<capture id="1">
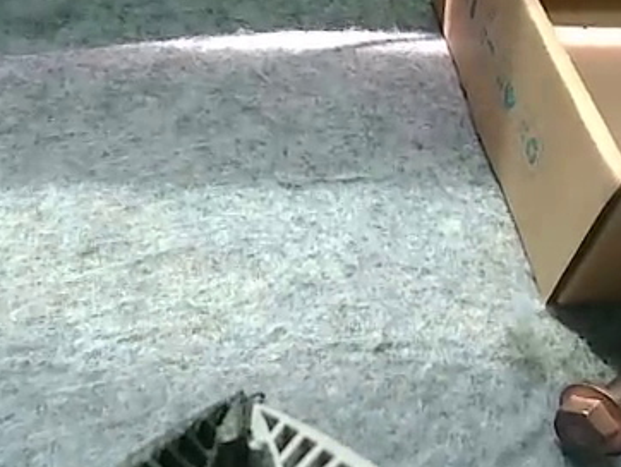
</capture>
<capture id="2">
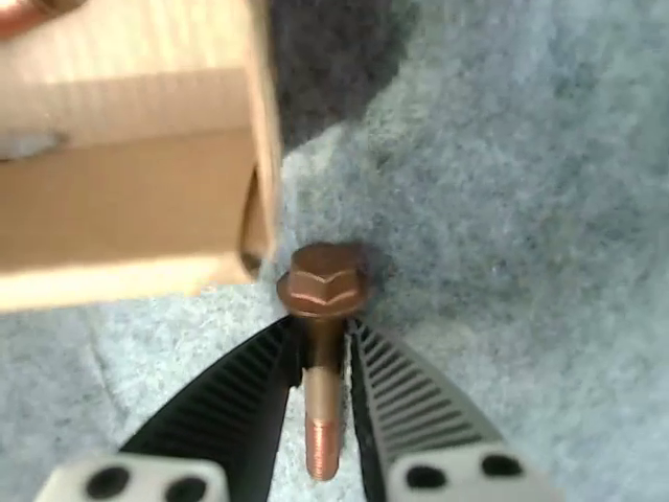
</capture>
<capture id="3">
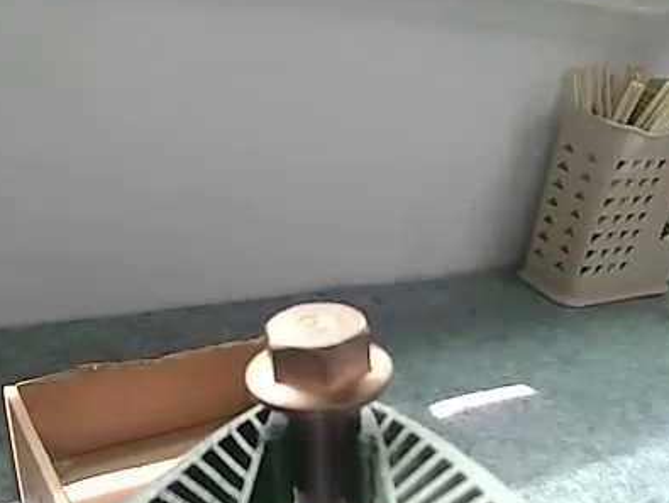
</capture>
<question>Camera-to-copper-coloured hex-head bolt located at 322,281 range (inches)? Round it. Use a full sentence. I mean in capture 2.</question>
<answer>Measured from the camera, the copper-coloured hex-head bolt located at 322,281 is 4 inches away.</answer>
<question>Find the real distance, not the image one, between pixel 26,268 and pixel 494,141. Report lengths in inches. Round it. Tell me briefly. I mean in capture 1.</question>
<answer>The distance from pixel 26,268 to pixel 494,141 is 6 inches.</answer>
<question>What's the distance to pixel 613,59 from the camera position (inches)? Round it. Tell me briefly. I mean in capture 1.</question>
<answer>The camera is separated from pixel 613,59 by 12 inches.</answer>
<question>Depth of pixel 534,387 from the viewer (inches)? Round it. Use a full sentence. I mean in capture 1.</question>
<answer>The estimated depth of pixel 534,387 from the camera is 8 inches.</answer>
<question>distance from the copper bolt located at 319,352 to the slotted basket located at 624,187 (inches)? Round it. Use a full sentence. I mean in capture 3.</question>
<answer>distance from the copper bolt located at 319,352 to the slotted basket located at 624,187 is roughly 23 inches</answer>
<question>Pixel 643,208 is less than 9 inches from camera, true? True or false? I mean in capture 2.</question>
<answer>true</answer>
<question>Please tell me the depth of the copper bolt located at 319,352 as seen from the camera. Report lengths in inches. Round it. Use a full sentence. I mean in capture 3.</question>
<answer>The copper bolt located at 319,352 is at a depth of 5 inches.</answer>
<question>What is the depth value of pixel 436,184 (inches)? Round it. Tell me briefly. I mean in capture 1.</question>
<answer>Looking through the camera, pixel 436,184 is about 10 inches away.</answer>
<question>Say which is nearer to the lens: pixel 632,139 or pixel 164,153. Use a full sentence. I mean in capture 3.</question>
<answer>Between pixel 632,139 and pixel 164,153, the one closer to the camera is pixel 164,153.</answer>
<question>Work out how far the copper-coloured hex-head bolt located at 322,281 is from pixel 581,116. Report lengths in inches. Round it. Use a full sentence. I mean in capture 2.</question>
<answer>Pixel 581,116 lies at a distance from the copper-coloured hex-head bolt located at 322,281 of about 3 inches.</answer>
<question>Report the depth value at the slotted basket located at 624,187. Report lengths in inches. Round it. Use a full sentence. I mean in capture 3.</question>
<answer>In camera coordinates, the slotted basket located at 624,187 has a depth of 25 inches.</answer>
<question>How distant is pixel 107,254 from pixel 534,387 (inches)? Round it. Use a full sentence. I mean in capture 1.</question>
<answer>The real-world distance between pixel 534,387 and pixel 107,254 is approximately 5 inches.</answer>
